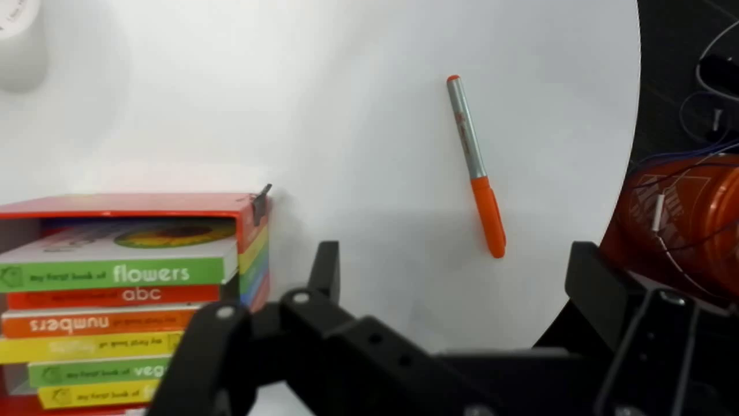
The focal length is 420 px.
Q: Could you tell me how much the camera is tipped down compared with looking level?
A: approx. 81 deg
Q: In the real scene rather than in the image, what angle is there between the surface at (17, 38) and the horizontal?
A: approx. 2 deg
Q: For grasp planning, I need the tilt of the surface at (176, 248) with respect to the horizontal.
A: approx. 87 deg
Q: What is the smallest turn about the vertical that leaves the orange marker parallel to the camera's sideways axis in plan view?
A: approx. 72 deg
